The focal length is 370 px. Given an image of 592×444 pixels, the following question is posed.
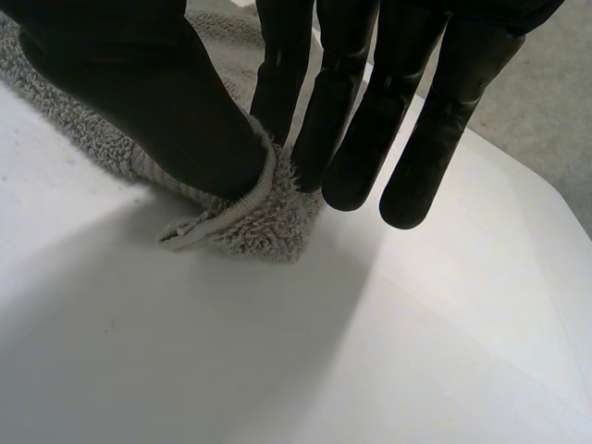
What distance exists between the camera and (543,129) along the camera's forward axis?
591mm

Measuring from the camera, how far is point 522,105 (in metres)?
0.59

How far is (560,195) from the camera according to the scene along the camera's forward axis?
0.58 metres

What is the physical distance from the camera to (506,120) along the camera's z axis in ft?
1.99

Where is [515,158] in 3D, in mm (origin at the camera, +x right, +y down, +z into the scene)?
(384, -104, 623)

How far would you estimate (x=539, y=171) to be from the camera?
61.9cm

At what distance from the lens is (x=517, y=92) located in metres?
0.58

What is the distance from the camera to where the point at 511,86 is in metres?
0.58

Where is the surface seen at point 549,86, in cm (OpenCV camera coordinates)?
(40.2, -20.7, 56.4)

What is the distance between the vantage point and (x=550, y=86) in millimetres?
563

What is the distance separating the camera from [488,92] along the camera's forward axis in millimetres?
596

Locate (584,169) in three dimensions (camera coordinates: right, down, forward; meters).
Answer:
(0.481, -0.081, 0.595)
